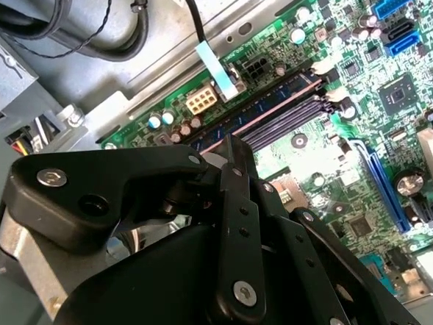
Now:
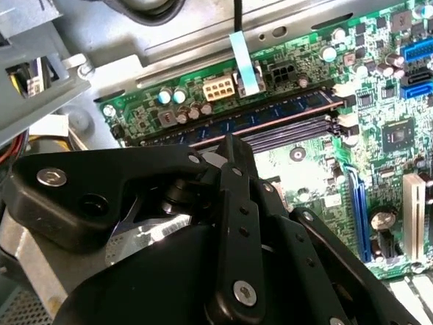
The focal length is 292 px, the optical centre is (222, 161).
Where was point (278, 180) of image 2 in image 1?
[287, 171]
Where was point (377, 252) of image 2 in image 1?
[414, 219]
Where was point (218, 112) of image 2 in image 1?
[209, 122]
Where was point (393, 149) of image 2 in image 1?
[397, 110]
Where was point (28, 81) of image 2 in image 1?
[31, 142]
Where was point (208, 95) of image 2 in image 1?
[193, 109]
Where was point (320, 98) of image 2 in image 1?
[300, 81]
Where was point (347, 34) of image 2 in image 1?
[311, 11]
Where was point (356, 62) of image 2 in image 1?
[329, 35]
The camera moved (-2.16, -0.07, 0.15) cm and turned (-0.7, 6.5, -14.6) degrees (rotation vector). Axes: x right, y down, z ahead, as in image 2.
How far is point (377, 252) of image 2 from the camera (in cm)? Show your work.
In image 1: (414, 219)
Lens distortion: small
Without the rotation = (414, 219) rotated by (0.7, -6.5, 14.6) degrees = (351, 251)
Parallax in x = 351 - 377 = -26 px
Pixels from centre = 351 - 222 = 129 px
Depth = (focal length * move right - pixels from centre * move ahead) / parallax = (292 * (-2.16) - 129 * 0.15) / (-26) = (-630.72 - 19.35) / (-26) = -650.07 / (-26) = 25.0 cm
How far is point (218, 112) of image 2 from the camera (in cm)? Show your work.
In image 1: (209, 122)
Lens distortion: small
Without the rotation = (209, 122) rotated by (0.7, -6.5, 14.6) degrees = (187, 112)
Parallax in x = 187 - 218 = -31 px
Pixels from centre = 187 - 222 = -35 px
Depth = (focal length * move right - pixels from centre * move ahead) / parallax = (292 * (-2.16) - (-35) * 0.15) / (-31) = (-630.72 - (-5.25)) / (-31) = -625.47 / (-31) = 20.2 cm
